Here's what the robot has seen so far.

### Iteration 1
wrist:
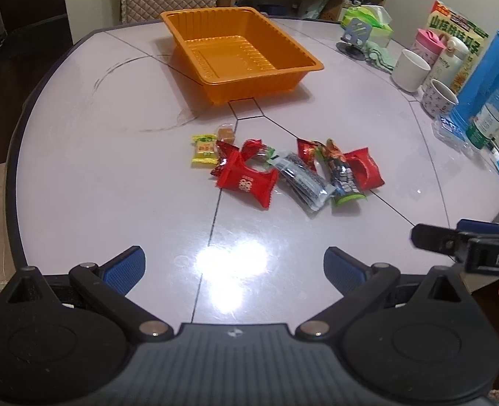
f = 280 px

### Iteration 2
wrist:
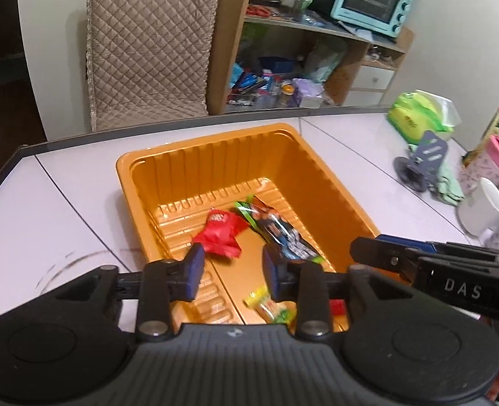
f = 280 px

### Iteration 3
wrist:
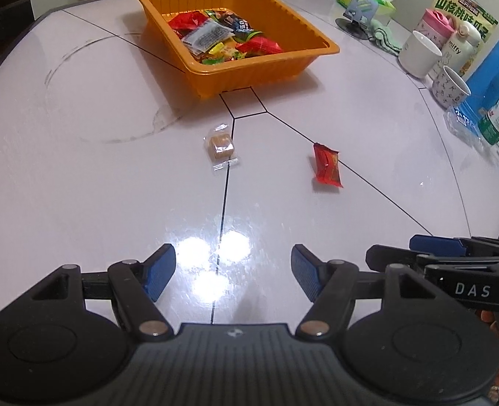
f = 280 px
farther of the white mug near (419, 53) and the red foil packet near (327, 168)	the white mug
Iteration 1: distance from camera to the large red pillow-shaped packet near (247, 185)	32 centimeters
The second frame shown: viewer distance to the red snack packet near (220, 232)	26 centimeters
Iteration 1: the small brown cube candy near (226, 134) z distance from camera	36 centimeters
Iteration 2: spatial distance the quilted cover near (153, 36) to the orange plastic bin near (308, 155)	74 centimeters
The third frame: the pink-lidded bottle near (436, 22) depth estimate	43 centimeters
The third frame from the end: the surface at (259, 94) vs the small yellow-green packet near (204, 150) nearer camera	the small yellow-green packet near (204, 150)
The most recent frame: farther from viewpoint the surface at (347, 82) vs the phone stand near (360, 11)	the phone stand near (360, 11)
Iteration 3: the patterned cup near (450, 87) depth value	42 centimeters
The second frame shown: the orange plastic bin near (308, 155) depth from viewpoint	31 centimeters
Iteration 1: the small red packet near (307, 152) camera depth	36 centimeters
